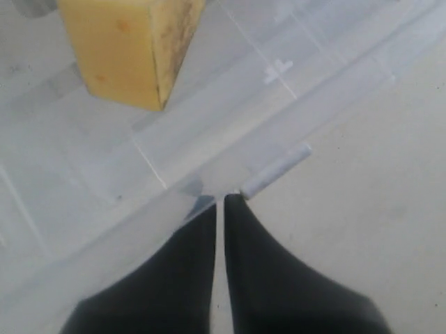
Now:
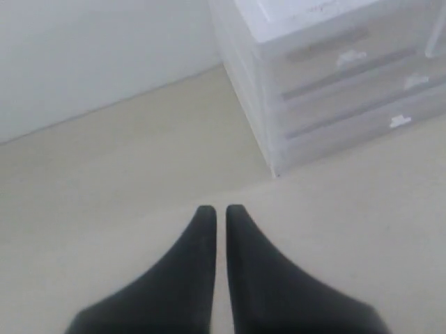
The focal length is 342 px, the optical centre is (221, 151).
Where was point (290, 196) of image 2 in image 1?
[145, 231]
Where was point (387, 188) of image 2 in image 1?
[278, 179]
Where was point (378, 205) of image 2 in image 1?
[272, 210]
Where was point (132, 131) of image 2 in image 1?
out of view
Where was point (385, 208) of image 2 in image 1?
[283, 211]
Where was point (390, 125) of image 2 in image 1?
[266, 80]
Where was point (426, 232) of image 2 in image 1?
[342, 234]
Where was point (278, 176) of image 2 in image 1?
[120, 201]
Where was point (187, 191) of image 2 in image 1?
out of view
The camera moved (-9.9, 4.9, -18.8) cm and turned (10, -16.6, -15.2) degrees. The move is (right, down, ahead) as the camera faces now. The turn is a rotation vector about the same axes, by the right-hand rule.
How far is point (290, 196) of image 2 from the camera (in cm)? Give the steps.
In image 1: (145, 231)
Lens distortion: small
With the camera's turn undone = (145, 231) rotated by (-10, 16.6, 15.2) degrees = (216, 283)
Disparity in y = 283 - 196 = 87 px
Pixels from centre = 283 - 151 = 132 px
Depth = (focal length * move down - pixels from centre * move ahead) / disparity = (342 * 4.9 - 132 * (-18.8)) / 87 = (1675.8 - (-2481.6)) / 87 = 4157.4 / 87 = 47.8 cm
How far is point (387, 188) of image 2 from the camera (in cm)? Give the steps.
In image 1: (278, 179)
Lens distortion: small
With the camera's turn undone = (278, 179) rotated by (-10, 16.6, 15.2) degrees = (372, 276)
Disparity in y = 276 - 188 = 88 px
Pixels from centre = 276 - 151 = 125 px
Depth = (focal length * move down - pixels from centre * move ahead) / disparity = (342 * 4.9 - 125 * (-18.8)) / 88 = (1675.8 - (-2350)) / 88 = 4025.8 / 88 = 45.7 cm
